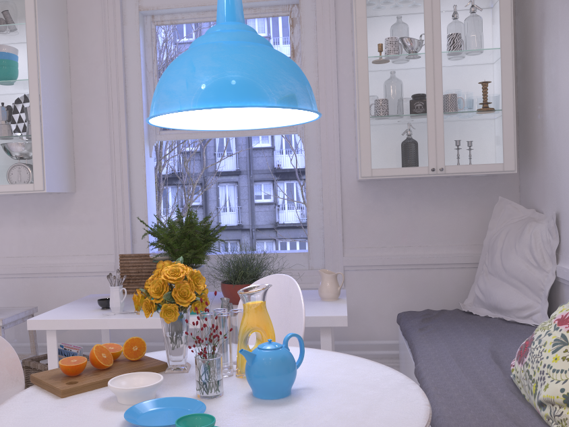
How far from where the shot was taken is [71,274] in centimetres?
383

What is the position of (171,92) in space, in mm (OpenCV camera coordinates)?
(-330, -353, 1739)

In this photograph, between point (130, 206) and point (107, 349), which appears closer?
point (107, 349)

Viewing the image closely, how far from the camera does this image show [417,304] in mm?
3636

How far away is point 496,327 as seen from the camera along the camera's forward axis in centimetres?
294

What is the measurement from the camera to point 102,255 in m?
3.81

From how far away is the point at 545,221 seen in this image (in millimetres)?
3100

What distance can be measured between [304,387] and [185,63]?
3.25ft

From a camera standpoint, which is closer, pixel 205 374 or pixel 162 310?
pixel 205 374

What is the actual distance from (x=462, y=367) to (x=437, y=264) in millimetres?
1378

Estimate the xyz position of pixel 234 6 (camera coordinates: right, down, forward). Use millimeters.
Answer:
(-160, -657, 1897)

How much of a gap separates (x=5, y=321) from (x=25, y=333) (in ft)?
2.02

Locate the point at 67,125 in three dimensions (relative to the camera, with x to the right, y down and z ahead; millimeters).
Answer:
(-1368, -558, 3739)

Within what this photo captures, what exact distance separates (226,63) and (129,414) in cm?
98

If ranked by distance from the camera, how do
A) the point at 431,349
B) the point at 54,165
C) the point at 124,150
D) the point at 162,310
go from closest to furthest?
1. the point at 162,310
2. the point at 431,349
3. the point at 54,165
4. the point at 124,150

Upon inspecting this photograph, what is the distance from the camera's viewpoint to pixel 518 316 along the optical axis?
3.04m

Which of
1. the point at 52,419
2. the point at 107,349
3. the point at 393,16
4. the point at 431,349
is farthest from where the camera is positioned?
the point at 393,16

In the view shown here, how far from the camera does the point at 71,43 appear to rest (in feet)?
12.4

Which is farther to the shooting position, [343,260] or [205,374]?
[343,260]

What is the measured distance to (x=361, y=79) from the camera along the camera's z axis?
3234 mm

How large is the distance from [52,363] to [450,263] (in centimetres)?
227

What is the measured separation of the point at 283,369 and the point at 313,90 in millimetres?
2443

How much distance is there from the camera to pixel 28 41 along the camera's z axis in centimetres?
340
